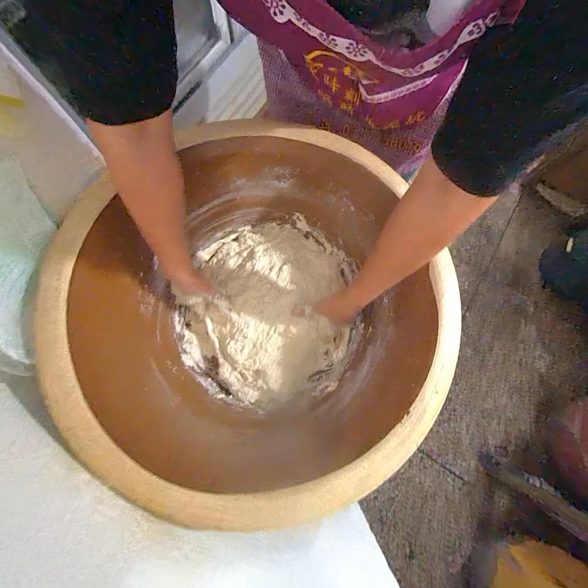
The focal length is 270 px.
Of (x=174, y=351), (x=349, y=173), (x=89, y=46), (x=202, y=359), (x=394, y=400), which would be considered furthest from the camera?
(x=202, y=359)

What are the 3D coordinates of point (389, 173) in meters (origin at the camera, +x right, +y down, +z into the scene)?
(0.149, -0.189, 0.414)

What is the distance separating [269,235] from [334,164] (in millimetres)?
198

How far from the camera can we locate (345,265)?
1.812 ft

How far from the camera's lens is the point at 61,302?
13.32 inches

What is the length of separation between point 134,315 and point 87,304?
76mm

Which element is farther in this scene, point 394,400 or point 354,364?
point 354,364

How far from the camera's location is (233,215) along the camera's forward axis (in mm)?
550

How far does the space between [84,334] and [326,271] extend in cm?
41.5

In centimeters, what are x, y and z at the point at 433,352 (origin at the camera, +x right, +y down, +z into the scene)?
(18.6, 7.8, 35.6)

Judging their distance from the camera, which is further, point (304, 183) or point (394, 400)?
point (304, 183)

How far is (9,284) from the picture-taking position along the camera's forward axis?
333mm

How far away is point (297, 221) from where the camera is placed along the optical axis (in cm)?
56.0

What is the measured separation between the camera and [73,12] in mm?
200

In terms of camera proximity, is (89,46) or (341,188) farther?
(341,188)

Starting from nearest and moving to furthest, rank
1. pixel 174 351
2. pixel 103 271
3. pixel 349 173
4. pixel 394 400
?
pixel 394 400 → pixel 103 271 → pixel 349 173 → pixel 174 351

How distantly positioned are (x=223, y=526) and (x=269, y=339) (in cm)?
28.0

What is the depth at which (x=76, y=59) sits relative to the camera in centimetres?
21.3

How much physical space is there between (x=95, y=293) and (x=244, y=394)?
11.63 inches

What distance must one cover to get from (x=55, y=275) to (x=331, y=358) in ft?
1.544

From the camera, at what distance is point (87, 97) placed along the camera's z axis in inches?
9.06

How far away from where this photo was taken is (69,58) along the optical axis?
0.687ft

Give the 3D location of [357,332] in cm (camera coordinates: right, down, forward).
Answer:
(12.5, 7.5, 52.6)
